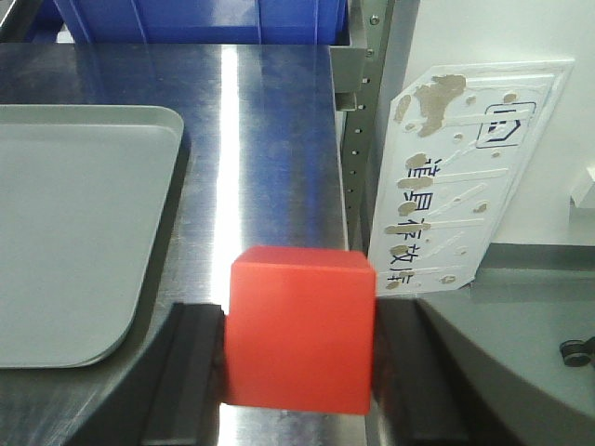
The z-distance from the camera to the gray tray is 36.9 cm.
